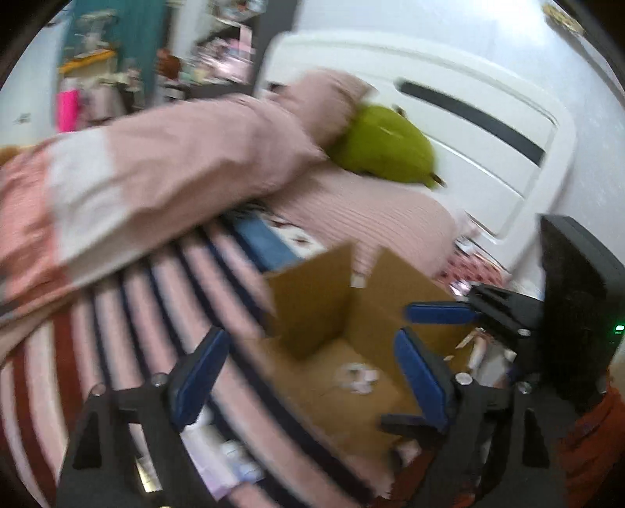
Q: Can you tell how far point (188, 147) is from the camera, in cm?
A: 39.3 cm
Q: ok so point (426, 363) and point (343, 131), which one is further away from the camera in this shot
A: point (343, 131)
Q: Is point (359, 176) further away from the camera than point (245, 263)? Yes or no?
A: yes
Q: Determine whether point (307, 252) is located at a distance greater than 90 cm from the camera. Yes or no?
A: no
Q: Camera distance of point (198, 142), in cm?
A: 40.1 cm
